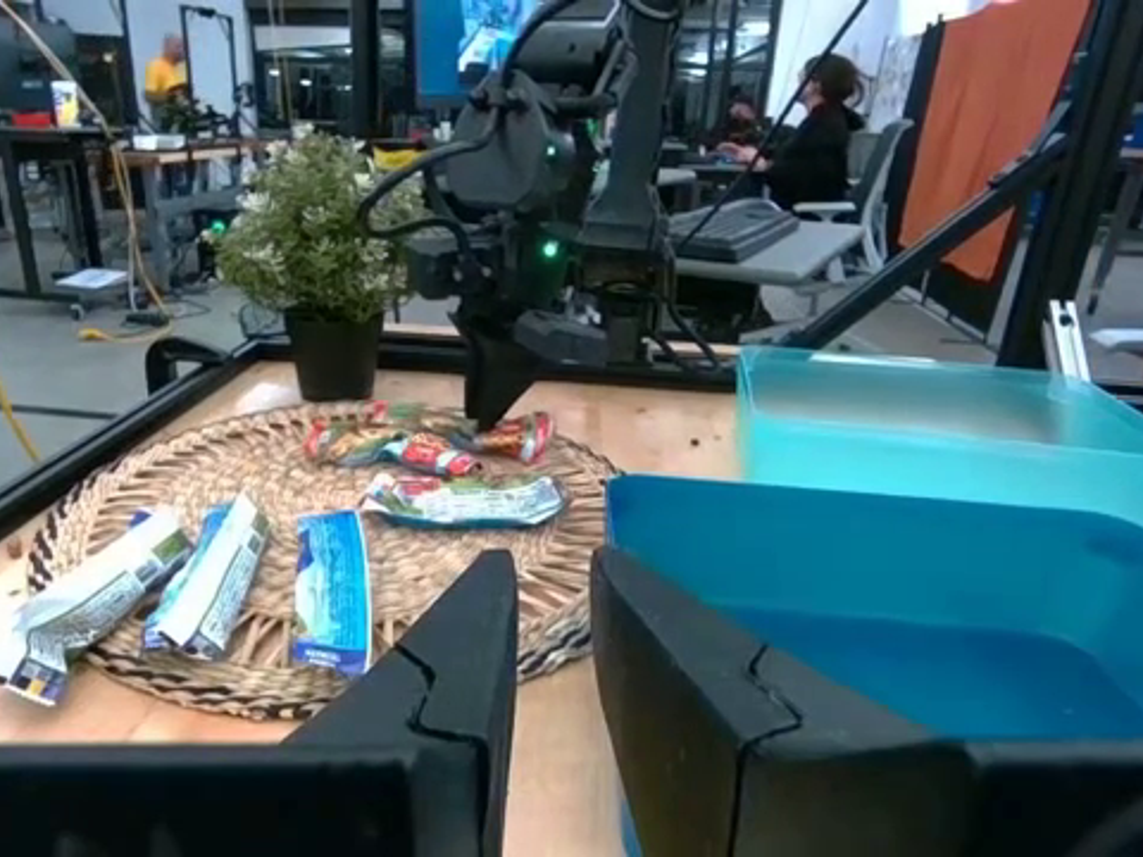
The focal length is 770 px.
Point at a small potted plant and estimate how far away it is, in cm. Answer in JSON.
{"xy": [317, 272], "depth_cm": 59.2}
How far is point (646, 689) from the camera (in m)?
0.081
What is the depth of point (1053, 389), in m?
0.574
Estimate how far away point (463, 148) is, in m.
0.447
